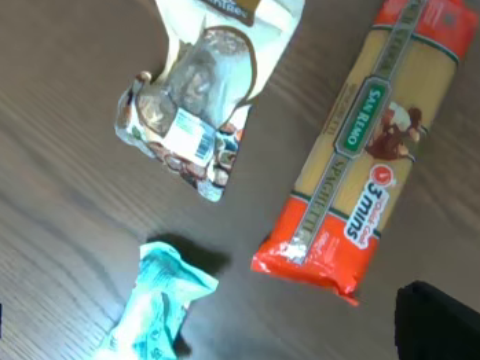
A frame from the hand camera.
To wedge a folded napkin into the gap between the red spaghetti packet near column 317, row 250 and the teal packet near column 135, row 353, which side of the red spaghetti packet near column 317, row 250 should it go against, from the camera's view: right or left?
left
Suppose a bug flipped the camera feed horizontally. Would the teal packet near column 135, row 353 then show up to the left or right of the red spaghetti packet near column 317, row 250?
right
